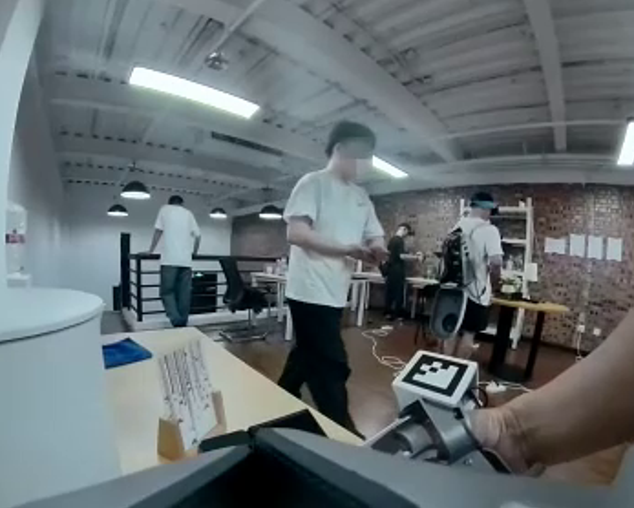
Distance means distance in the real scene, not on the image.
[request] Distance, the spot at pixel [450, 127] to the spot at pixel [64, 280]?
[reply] 6.892 m
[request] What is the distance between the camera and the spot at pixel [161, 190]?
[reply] 4.938 m
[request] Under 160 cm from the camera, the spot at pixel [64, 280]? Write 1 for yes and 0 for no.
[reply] 0
